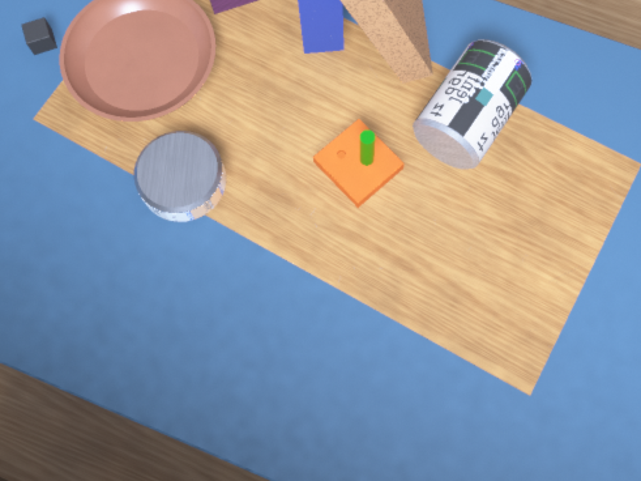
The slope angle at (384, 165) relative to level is 0°.
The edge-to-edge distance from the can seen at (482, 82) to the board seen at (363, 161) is 0.025 metres.
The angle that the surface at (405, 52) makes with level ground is 90°.
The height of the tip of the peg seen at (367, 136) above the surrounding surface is 0.053 metres.
